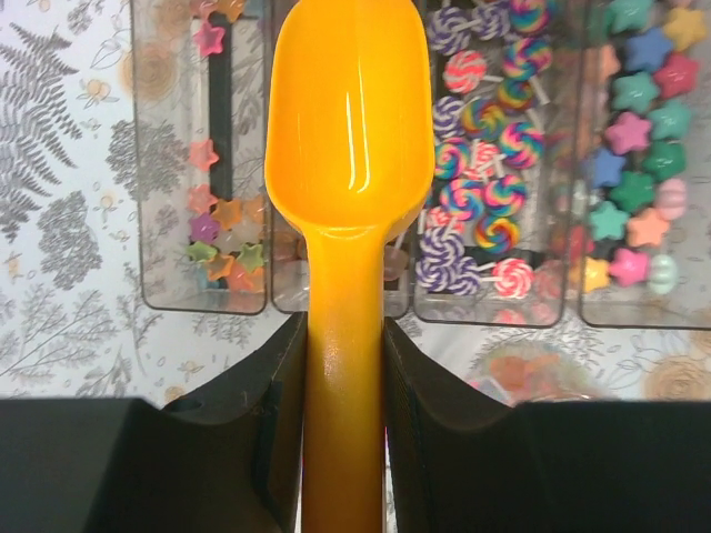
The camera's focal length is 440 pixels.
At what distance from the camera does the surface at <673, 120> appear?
Looks like 0.247 m.
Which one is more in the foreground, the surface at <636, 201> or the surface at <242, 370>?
Should be the surface at <242, 370>.
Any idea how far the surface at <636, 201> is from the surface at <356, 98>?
0.189 m or so.
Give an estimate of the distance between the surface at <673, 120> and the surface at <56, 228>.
Close to 0.418 m.
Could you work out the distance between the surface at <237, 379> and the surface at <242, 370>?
Approximately 0.006 m.
